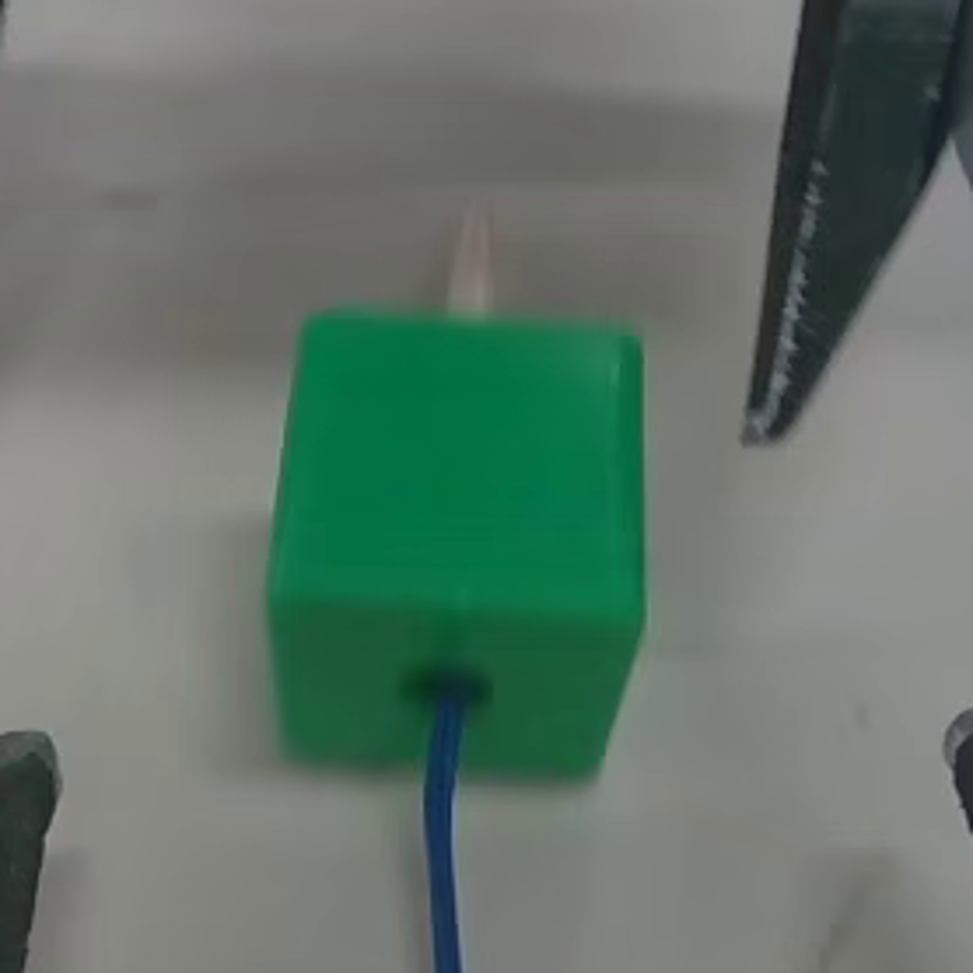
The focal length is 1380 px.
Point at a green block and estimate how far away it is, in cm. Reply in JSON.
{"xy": [463, 453], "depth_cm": 10.9}
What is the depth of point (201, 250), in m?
0.158
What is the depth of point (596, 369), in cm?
11.4
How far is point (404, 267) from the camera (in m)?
0.157
